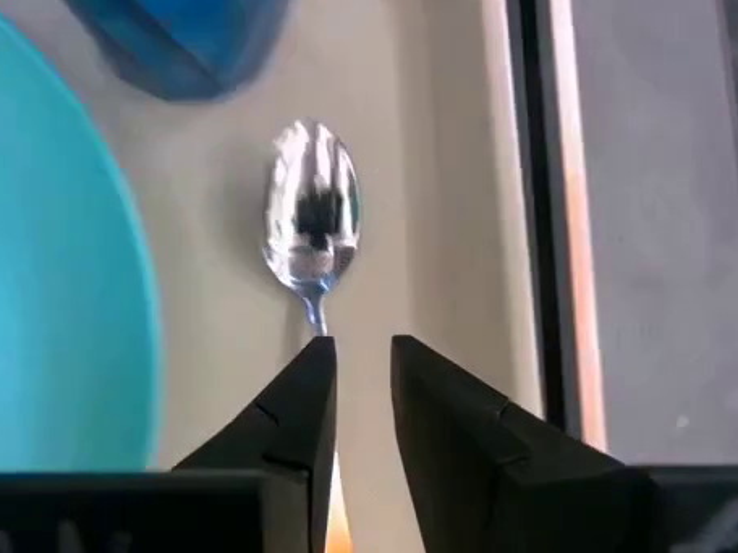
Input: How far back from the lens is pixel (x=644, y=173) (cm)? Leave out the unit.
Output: 77.4
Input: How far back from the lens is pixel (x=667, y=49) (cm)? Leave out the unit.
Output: 80.9
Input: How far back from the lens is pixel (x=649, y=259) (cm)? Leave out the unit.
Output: 76.2
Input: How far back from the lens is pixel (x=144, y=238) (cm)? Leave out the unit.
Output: 15.6
